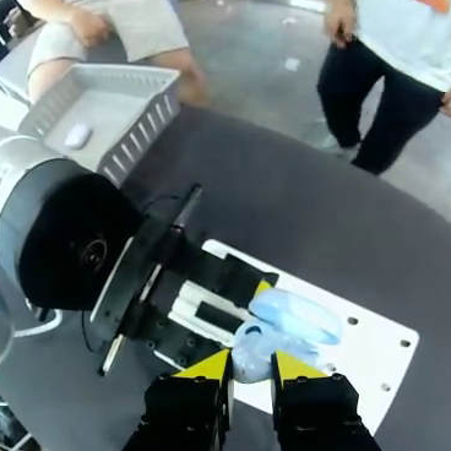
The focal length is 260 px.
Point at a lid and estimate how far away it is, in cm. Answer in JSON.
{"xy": [293, 314], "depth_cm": 11.8}
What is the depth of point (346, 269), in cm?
30.3
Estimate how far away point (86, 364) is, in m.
0.278
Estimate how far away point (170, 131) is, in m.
0.350
